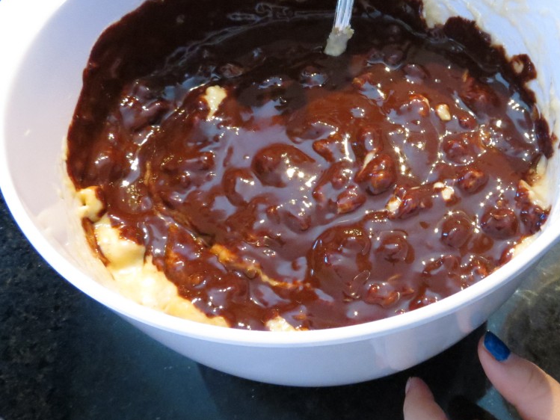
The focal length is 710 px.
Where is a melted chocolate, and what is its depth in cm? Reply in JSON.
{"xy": [309, 147], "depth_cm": 30.5}
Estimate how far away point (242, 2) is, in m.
0.340
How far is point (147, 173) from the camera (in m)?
0.298
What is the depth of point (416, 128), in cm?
31.1
